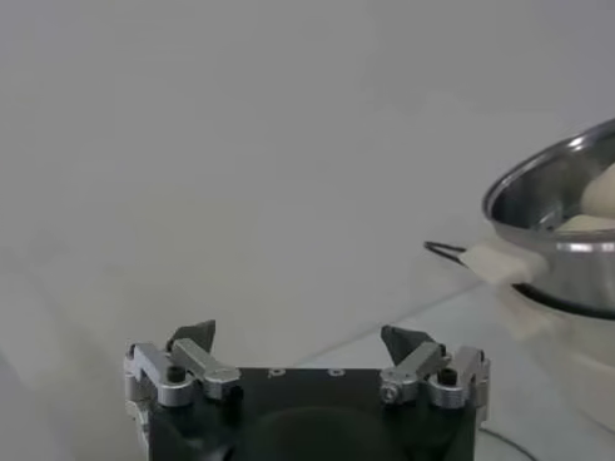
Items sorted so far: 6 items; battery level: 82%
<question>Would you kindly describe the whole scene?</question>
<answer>A black and silver gripper reaches in from the bottom of the photo, with its two fingers held apart. At the right is a shiny metal pot with a pale handle and something pale inside it. The background is plain and greyish white.</answer>
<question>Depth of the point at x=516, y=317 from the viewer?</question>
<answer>I'd estimate 409 millimeters.</answer>
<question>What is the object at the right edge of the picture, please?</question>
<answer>A shiny metal pot</answer>
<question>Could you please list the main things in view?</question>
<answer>A metal pot, a robot gripper, a cable</answer>
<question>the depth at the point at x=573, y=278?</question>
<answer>Somewhere near 353 millimeters.</answer>
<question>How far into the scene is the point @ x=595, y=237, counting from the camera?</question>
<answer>Close to 324 millimeters.</answer>
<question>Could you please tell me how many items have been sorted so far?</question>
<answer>6 items</answer>
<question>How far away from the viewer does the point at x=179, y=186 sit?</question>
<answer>Somewhere near 651 millimeters.</answer>
